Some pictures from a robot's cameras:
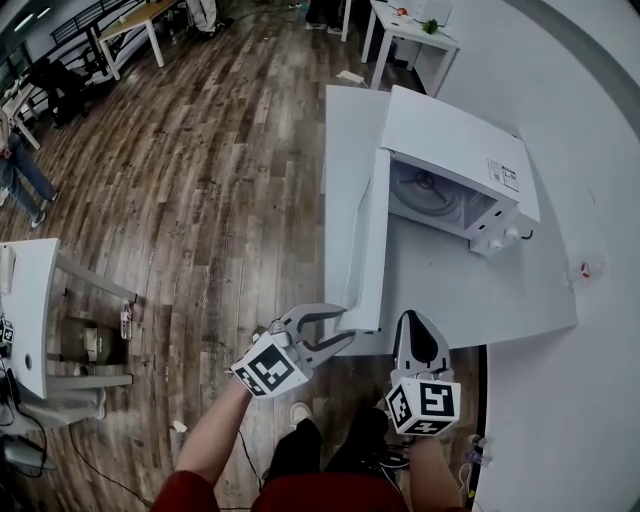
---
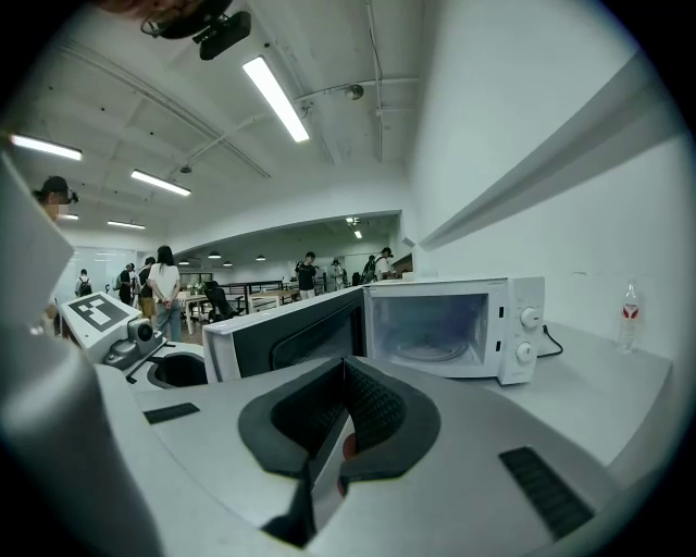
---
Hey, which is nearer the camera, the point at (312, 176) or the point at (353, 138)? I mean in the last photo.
Of the point at (312, 176) and the point at (353, 138), nearest the camera position is the point at (353, 138).
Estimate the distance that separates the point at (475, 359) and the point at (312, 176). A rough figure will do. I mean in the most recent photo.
The straight-line distance between the point at (475, 359) and the point at (312, 176) is 3.5 m.
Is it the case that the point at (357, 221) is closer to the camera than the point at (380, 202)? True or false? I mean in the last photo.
false
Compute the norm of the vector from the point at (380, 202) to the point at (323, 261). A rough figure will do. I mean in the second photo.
The actual distance between the point at (380, 202) and the point at (323, 261) is close to 2.6 m.
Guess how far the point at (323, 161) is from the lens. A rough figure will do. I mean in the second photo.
Measured from the camera, the point at (323, 161) is 2.8 m away.
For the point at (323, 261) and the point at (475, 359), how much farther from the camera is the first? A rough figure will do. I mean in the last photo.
The additional distance from the camera to the point at (323, 261), beyond the point at (475, 359), is 4.5 m.
